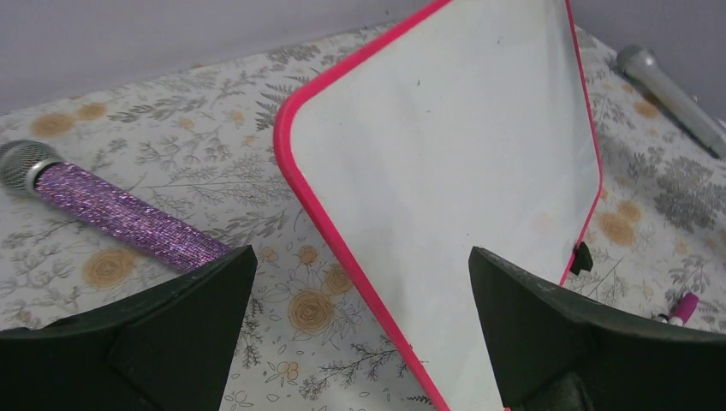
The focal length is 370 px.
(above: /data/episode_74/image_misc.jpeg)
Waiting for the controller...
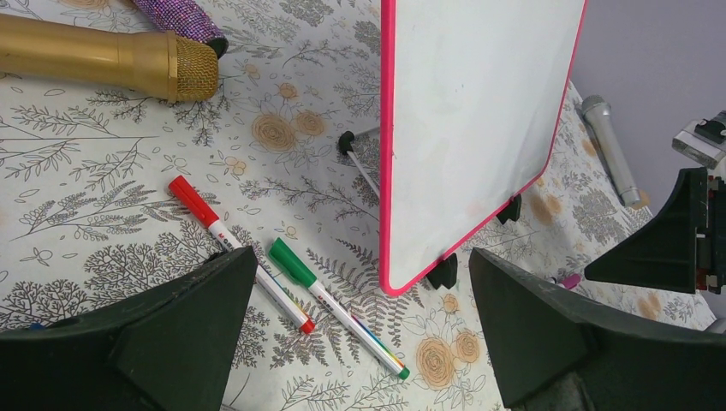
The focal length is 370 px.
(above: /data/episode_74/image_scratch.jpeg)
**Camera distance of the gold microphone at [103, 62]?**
23.7 centimetres.

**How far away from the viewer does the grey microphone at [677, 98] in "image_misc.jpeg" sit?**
56.8 centimetres.

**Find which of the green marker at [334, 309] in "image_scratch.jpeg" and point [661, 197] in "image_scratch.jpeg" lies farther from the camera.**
Point [661, 197] in "image_scratch.jpeg".

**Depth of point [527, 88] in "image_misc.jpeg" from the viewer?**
29.1 centimetres.

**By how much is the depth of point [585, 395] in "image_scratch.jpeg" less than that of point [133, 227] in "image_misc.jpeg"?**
23.8 centimetres.

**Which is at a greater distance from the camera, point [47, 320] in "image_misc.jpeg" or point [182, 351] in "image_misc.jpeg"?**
Point [47, 320] in "image_misc.jpeg".

